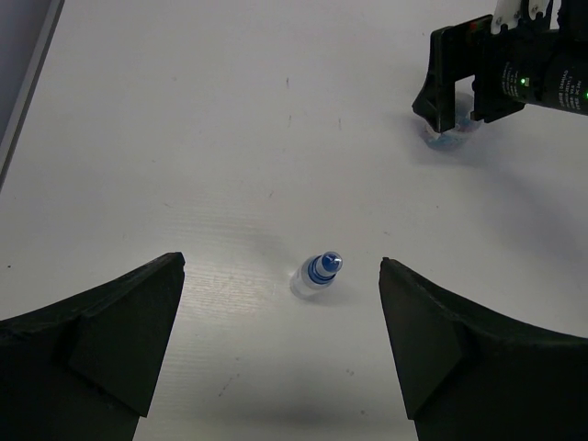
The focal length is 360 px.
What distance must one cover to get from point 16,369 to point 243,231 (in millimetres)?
342

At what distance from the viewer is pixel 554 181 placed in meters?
0.475

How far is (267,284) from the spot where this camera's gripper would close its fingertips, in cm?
24.6

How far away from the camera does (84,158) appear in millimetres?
403

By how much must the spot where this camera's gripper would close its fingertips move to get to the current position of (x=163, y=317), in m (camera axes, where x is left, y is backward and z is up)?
(0.040, 0.022, -0.017)

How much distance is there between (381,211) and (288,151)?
134 mm

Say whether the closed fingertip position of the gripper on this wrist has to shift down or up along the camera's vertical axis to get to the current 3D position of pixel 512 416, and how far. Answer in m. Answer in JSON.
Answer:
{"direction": "down", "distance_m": 0.017}

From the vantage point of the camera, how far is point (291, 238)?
407 mm

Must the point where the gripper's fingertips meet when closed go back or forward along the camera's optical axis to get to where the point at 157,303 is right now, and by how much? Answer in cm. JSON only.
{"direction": "back", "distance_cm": 2.7}

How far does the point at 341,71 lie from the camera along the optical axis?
48.2cm

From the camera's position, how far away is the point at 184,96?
1.446ft

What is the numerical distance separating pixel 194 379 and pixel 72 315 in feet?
1.004

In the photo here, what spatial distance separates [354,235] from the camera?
1.371 feet

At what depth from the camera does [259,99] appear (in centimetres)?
45.3

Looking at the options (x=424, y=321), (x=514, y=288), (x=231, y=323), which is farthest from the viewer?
(x=514, y=288)

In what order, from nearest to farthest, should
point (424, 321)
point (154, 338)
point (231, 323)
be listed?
point (424, 321), point (154, 338), point (231, 323)

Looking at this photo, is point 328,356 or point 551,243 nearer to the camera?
point 328,356

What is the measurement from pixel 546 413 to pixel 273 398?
34.2 centimetres

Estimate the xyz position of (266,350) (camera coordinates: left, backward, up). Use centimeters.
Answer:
(2.8, -37.1, -13.0)

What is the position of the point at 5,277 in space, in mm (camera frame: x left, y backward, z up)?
(290, -358, -53)

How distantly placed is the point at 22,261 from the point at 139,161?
15.6 cm

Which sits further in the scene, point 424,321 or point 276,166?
point 276,166

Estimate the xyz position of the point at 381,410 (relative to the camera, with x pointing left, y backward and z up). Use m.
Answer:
(-0.090, -0.368, -0.192)

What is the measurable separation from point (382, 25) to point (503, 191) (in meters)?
0.288

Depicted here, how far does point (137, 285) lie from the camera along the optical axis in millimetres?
107

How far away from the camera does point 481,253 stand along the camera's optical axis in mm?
432

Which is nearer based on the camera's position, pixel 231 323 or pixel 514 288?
pixel 231 323
